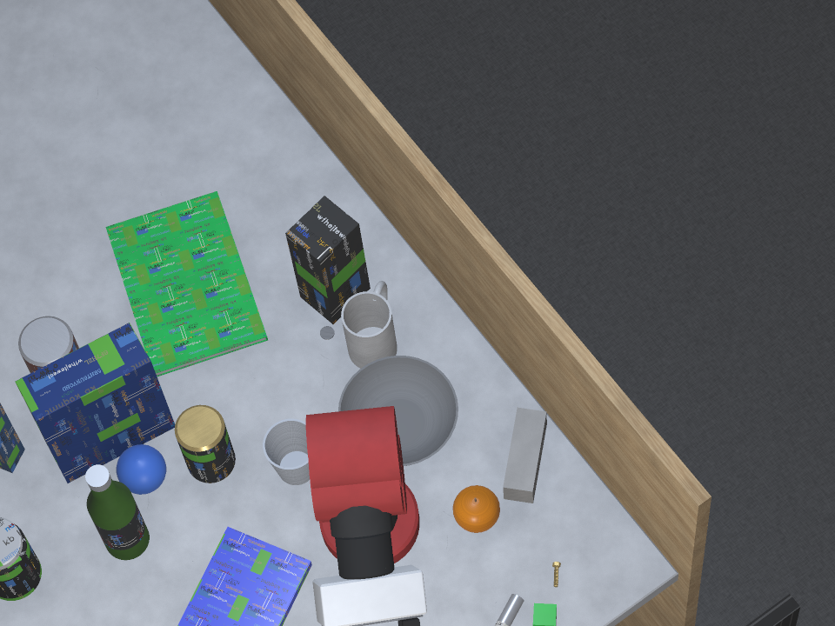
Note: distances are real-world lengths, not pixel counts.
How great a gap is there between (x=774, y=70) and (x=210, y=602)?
1.645 meters

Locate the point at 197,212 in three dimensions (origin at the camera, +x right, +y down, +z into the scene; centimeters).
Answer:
(-31.0, -14.1, 357.2)

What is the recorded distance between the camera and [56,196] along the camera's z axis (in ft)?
11.843

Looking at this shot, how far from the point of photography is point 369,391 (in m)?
3.438

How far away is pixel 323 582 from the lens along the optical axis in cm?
313.6

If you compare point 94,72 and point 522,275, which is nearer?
point 522,275

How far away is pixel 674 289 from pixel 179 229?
41.41 inches

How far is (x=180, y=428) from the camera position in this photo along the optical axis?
3.315 metres

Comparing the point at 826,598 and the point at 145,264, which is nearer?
the point at 145,264

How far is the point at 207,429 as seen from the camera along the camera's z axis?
3312 millimetres

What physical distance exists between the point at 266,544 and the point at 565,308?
1.074m

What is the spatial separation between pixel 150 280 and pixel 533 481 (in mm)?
619

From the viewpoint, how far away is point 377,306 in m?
3.425

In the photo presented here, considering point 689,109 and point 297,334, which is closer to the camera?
point 297,334

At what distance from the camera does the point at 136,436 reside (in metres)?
3.409

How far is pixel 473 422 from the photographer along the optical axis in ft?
11.241

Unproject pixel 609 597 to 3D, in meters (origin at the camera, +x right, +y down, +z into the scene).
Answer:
(0.250, 0.371, 3.311)
